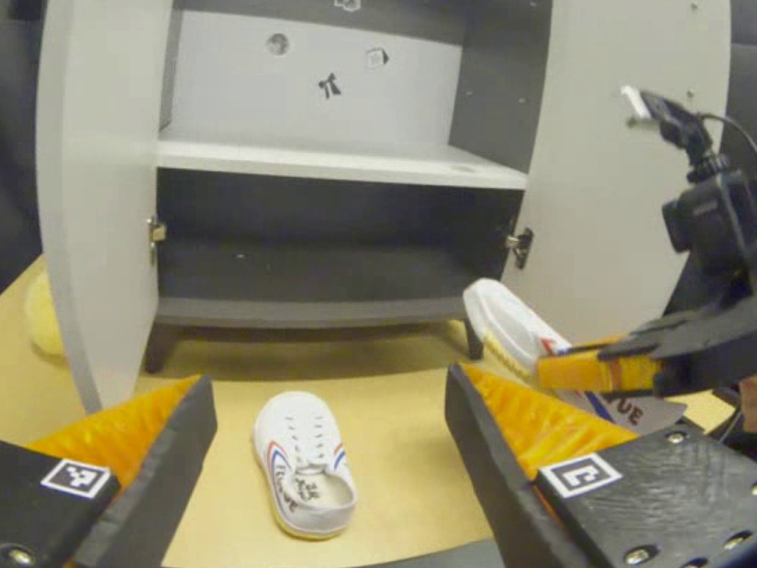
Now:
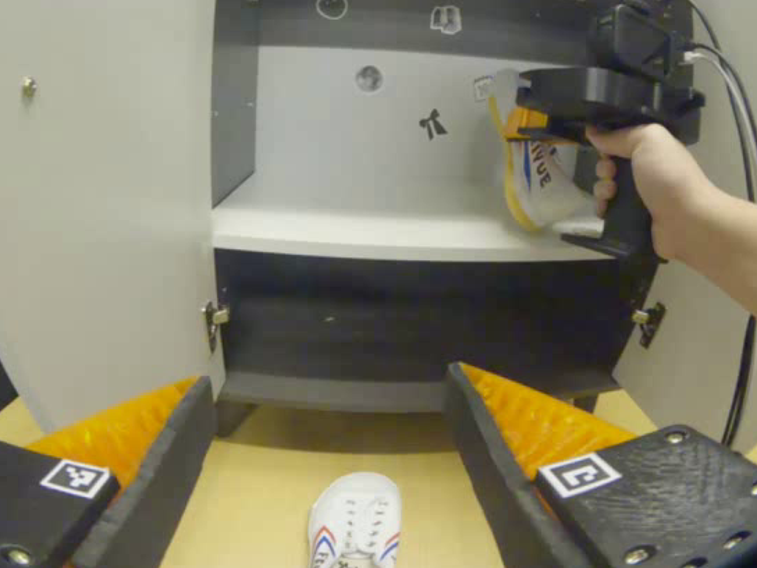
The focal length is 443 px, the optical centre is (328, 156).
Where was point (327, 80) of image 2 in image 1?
[242, 42]
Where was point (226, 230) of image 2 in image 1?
[169, 151]
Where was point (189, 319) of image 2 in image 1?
[137, 230]
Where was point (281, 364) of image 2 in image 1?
[205, 288]
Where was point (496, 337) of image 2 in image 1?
[385, 260]
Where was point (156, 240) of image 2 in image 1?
[132, 141]
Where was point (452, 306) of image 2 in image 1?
[346, 244]
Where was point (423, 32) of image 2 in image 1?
[327, 8]
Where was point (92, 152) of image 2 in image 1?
[116, 51]
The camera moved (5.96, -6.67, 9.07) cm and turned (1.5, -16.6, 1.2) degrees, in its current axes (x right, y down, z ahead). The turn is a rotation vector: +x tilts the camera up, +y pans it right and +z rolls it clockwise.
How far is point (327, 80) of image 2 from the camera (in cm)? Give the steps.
Same point in image 1: (242, 42)
Lens distortion: too large to triangulate
Depth ≈ 60.5 cm
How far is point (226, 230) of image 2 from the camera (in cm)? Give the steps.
Same point in image 1: (169, 151)
Lens distortion: too large to triangulate
Depth ≈ 39.6 cm
